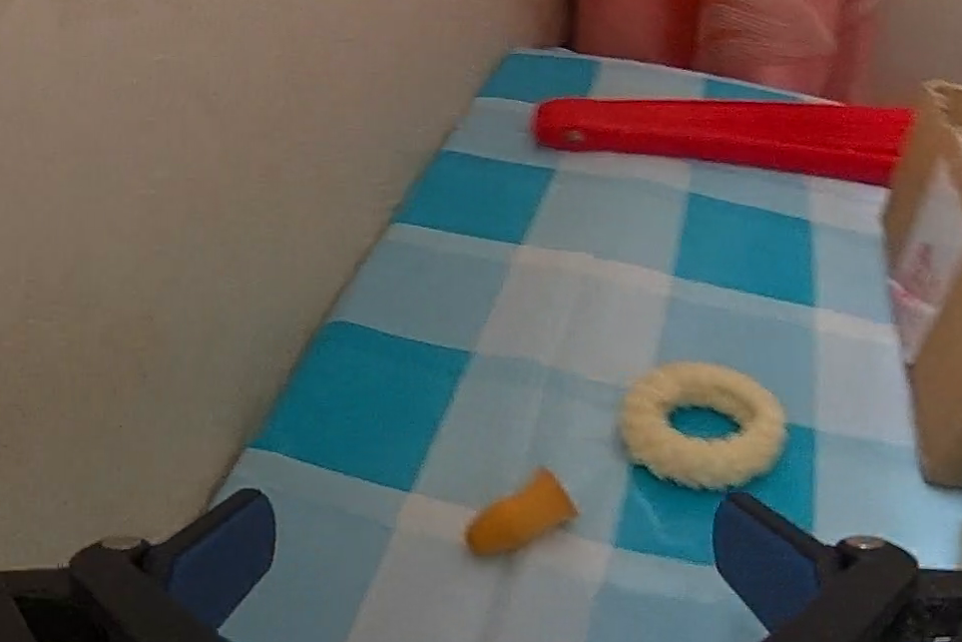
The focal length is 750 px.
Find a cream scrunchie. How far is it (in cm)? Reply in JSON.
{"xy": [692, 461], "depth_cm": 19.4}
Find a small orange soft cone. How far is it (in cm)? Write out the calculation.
Location: (542, 506)
Edges: (471, 550), (562, 488)
Size in the image = sqrt((562 - 471)^2 + (550 - 488)^2) = 110 px
Real size ≈ 2.8 cm
Depth = focal length * real size / size in the image = 750 * 2.8 / 110 = 19.1 cm
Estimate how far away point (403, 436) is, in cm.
21.4
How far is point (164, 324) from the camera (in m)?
0.17
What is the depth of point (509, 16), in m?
0.39
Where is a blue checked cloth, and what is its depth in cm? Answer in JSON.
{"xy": [481, 352], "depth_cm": 23.7}
